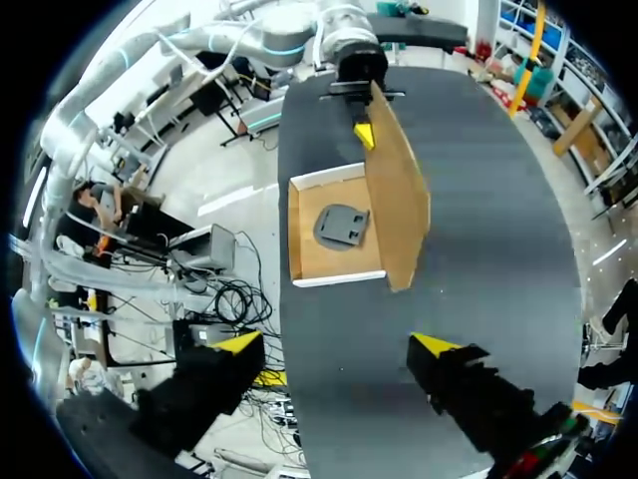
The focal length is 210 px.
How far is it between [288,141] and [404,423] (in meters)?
0.654

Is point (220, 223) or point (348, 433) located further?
point (220, 223)

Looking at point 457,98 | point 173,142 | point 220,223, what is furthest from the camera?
point 173,142

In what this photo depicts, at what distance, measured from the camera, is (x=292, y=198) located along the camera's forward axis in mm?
381

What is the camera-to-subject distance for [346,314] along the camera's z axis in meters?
0.332

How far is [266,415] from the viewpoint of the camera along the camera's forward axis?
3.225 feet

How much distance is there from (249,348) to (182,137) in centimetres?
345.0

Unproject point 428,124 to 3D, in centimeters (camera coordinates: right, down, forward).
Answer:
(23.2, -32.2, 40.0)

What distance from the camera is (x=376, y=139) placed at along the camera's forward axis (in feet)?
0.796

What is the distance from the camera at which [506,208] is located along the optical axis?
0.316 meters

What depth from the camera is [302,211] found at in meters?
0.391

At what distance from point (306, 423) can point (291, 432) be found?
999mm

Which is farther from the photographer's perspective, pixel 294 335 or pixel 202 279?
pixel 202 279

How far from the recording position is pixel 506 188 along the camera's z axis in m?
0.325

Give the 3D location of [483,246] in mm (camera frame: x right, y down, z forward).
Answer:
(276, -16, 311)

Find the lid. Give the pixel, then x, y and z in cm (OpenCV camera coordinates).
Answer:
(399, 191), at (6.4, -6.3, 19.1)

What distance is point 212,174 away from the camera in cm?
159.9

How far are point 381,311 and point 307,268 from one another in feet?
0.473
